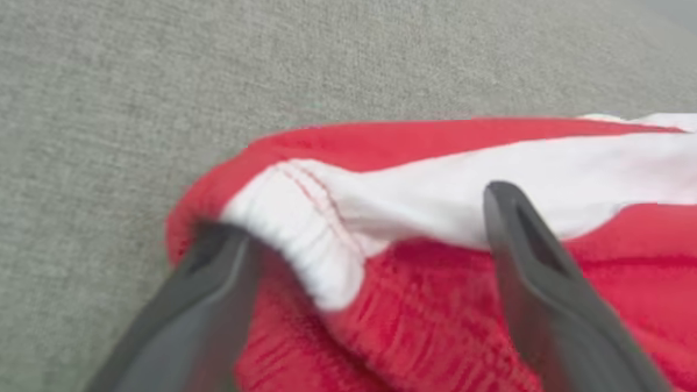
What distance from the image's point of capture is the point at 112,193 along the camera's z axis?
4.86 inches

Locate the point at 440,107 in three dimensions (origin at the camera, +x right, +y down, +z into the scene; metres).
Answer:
(0.029, -0.028, 0.177)

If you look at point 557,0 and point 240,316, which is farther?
point 557,0

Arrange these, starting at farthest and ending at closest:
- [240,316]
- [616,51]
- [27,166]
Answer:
[616,51] > [27,166] > [240,316]

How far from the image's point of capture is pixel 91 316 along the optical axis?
11.1cm

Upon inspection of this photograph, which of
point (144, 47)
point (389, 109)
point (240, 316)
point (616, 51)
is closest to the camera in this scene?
point (240, 316)

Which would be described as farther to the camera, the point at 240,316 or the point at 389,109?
the point at 389,109

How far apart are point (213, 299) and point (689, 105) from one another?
257 millimetres

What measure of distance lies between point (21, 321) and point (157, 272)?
2.4 centimetres

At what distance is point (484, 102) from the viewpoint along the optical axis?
0.187m

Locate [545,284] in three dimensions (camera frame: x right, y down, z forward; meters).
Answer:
(0.028, 0.012, 0.079)

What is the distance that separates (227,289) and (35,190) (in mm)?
59

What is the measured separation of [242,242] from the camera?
91mm

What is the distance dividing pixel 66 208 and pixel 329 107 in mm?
70

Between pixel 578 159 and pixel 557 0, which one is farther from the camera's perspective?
pixel 557 0

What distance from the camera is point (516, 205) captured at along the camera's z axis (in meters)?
0.096

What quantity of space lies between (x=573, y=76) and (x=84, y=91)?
17.7cm

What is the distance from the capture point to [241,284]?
3.39 inches

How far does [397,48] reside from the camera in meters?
0.186

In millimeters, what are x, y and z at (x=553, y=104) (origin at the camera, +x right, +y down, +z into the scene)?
(75, -34, 204)

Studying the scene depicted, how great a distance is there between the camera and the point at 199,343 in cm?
7.5

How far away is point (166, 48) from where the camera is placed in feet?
0.486
